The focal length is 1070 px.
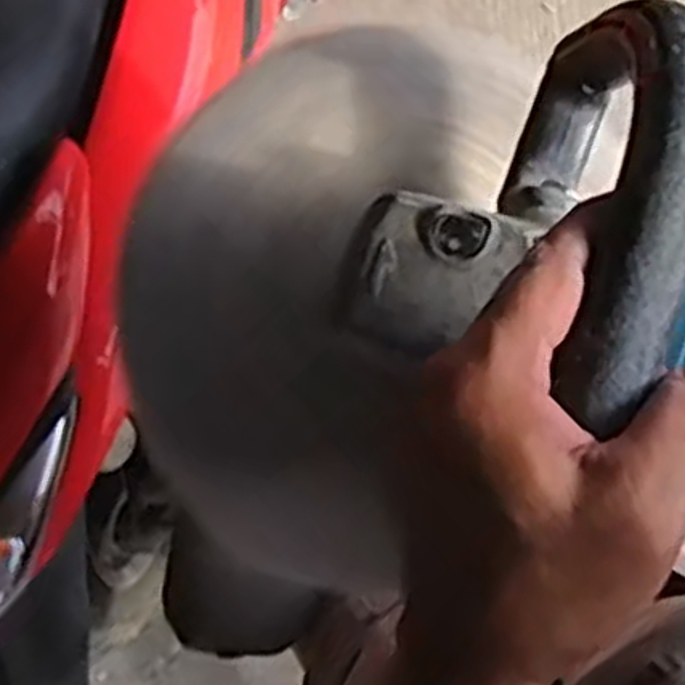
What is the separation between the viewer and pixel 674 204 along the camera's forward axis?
320mm

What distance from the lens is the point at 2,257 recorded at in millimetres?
603

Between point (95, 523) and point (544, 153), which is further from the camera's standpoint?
point (95, 523)

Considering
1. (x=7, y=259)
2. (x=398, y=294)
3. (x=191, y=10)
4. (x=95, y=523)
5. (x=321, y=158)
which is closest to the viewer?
(x=398, y=294)

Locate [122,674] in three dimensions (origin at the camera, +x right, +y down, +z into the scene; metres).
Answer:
(-0.262, 0.387, 1.319)

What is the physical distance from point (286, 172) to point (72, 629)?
0.53 m

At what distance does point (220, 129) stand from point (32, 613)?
51.1cm

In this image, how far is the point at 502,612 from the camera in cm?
30.5

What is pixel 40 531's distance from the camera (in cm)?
63.2

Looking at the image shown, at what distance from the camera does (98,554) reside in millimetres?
1087

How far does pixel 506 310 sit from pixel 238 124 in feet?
0.68

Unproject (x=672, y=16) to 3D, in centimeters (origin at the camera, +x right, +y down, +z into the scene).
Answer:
(11.1, -10.9, 35.2)

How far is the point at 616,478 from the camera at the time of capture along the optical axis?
30.0 centimetres

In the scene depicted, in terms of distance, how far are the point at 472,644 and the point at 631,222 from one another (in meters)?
0.13

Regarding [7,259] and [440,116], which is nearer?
[440,116]

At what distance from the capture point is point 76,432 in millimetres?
629

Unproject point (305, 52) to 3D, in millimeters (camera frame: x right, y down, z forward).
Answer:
(-17, -134, 480)

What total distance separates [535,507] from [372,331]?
0.417ft

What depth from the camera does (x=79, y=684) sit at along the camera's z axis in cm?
91.4

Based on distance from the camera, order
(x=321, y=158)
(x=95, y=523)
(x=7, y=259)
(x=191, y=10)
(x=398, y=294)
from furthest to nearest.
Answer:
(x=95, y=523), (x=191, y=10), (x=7, y=259), (x=321, y=158), (x=398, y=294)

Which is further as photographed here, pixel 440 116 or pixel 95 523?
pixel 95 523

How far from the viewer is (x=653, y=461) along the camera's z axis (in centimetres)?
30.1

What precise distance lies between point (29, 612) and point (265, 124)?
51.4 cm
